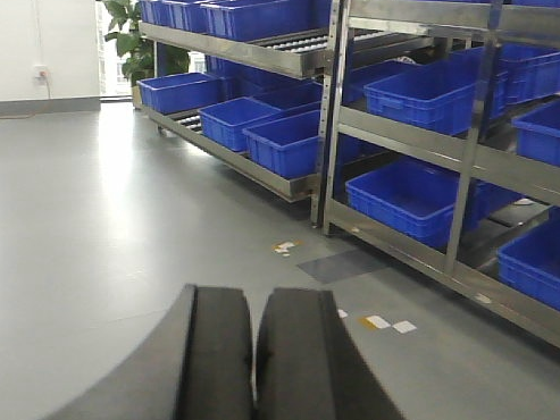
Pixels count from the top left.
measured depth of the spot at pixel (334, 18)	2.095 m
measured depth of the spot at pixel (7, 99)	3.914 m
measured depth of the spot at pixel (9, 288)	1.796 m
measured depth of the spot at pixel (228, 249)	2.172 m
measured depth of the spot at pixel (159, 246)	2.152 m
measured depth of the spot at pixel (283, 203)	2.657 m
